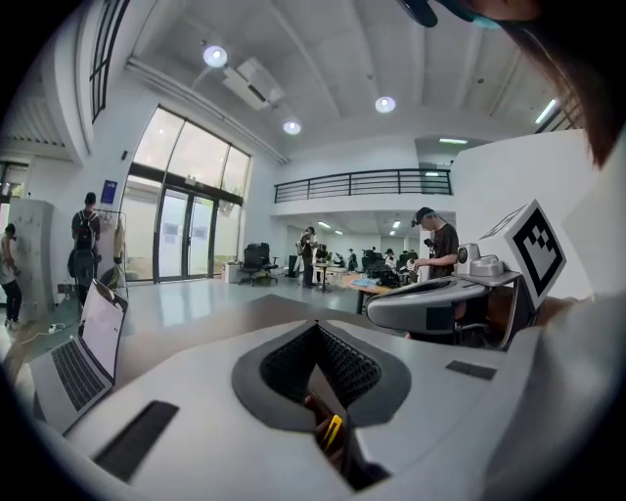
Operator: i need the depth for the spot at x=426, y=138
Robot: 3.25 meters
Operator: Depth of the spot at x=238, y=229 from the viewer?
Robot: 4.39 meters
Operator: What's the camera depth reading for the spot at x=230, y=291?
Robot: 2.93 meters
